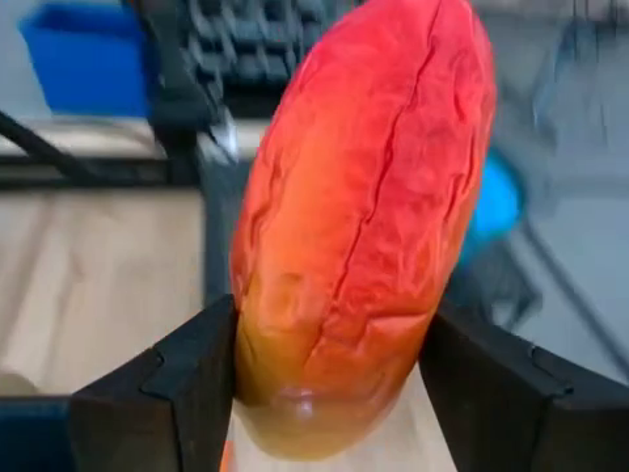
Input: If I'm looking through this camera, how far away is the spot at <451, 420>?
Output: Approximately 0.09 m
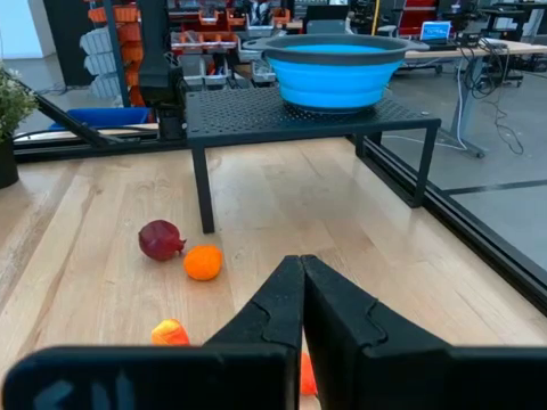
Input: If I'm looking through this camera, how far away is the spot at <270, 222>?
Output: Approximately 0.51 m
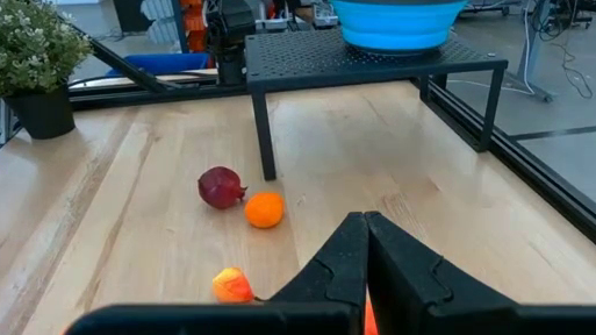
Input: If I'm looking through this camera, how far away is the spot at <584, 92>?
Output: Approximately 2.77 m
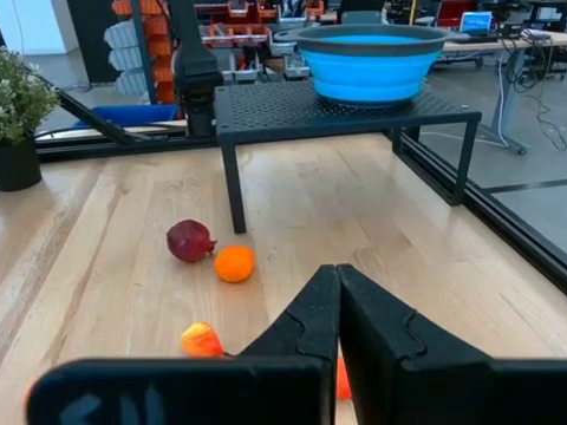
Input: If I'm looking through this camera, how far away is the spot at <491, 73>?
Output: Approximately 4.51 m
